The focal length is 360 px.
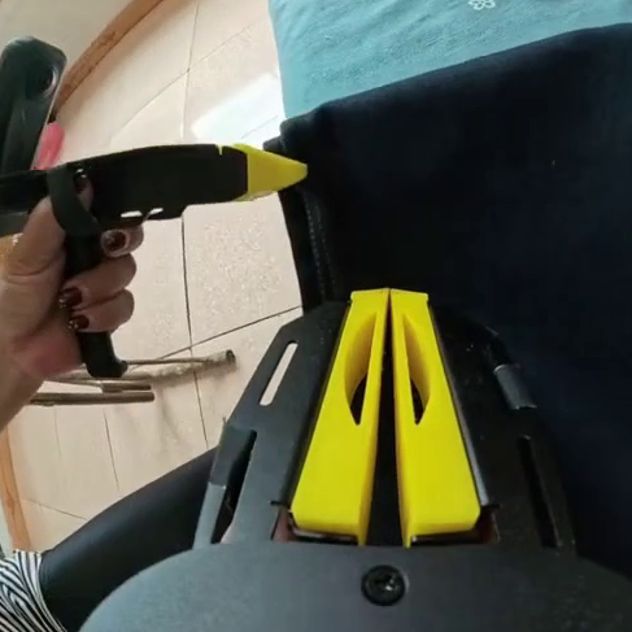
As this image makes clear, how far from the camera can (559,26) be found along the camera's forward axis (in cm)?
22.2

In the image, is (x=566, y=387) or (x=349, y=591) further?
(x=566, y=387)

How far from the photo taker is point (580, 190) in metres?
0.18

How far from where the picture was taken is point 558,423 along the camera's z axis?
0.610 ft

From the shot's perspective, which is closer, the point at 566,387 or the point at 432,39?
the point at 566,387

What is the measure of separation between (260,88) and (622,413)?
1656 mm

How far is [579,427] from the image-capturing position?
180 mm

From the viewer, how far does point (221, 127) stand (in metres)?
1.48

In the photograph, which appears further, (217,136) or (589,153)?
(217,136)

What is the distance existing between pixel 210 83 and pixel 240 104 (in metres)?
0.35

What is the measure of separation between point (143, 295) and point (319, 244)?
145.8cm

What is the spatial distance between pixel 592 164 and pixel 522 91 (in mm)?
69

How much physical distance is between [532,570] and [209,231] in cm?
142.0

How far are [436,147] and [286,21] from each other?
0.34m

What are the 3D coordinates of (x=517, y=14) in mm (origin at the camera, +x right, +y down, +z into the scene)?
(179, -294, 242)

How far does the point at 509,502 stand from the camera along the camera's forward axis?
0.187 ft

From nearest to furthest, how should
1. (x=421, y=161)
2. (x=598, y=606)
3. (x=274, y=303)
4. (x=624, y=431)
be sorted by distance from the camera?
(x=598, y=606) < (x=624, y=431) < (x=421, y=161) < (x=274, y=303)

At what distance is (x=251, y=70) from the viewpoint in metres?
1.45

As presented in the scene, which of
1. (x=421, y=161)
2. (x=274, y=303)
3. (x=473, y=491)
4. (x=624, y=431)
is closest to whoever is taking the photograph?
(x=473, y=491)

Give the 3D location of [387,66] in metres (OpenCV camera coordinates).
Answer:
(0.060, -0.244, 0.303)

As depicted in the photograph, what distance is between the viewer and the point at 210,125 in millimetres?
1527

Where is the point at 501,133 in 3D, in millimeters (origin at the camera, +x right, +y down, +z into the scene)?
(120, -124, 203)

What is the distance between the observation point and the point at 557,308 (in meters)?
0.19
